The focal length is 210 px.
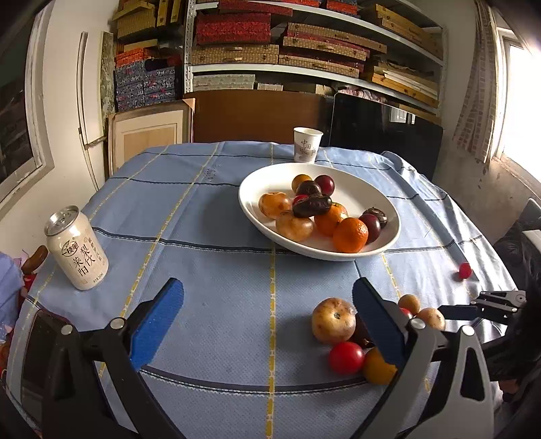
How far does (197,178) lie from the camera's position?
0.40 metres

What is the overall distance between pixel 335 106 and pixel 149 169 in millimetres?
1090

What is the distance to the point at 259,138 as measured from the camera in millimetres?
1235

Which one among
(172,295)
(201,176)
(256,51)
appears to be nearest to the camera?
(172,295)

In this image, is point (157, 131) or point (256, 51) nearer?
point (256, 51)

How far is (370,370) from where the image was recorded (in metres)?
0.12

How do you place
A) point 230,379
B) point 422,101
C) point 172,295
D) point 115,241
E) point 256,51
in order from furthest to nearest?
point 422,101 → point 256,51 → point 115,241 → point 230,379 → point 172,295

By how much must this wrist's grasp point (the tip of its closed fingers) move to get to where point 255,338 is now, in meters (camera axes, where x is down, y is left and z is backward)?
(0.071, 0.011, -0.039)

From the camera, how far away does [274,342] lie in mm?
167

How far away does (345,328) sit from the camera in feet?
0.50

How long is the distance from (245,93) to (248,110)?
11.4 cm

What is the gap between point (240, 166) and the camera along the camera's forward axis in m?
0.46

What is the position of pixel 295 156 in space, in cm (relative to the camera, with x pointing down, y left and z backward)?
(-16.8, -7.1, -50.4)

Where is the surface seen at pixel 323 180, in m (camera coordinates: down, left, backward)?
(-0.072, -0.095, -0.343)

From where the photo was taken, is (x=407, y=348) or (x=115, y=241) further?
(x=115, y=241)

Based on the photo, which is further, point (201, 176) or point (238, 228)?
point (201, 176)

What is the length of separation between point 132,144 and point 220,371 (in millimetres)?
1433

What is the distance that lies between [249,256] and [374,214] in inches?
7.66

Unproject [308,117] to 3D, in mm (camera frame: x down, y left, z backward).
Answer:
(-659, -258, -1169)

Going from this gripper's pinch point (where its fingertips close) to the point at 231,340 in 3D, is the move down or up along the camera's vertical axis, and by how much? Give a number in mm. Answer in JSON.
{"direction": "down", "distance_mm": 72}

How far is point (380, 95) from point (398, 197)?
49.76 inches

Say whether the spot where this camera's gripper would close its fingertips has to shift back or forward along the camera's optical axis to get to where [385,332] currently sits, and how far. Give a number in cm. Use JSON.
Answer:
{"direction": "back", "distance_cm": 6.2}

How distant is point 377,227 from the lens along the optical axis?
25.5 centimetres

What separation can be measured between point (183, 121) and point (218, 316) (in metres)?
1.24

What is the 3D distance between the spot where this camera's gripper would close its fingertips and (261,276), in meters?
0.10

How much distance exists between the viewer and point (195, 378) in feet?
0.43

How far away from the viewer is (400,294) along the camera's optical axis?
0.21 m
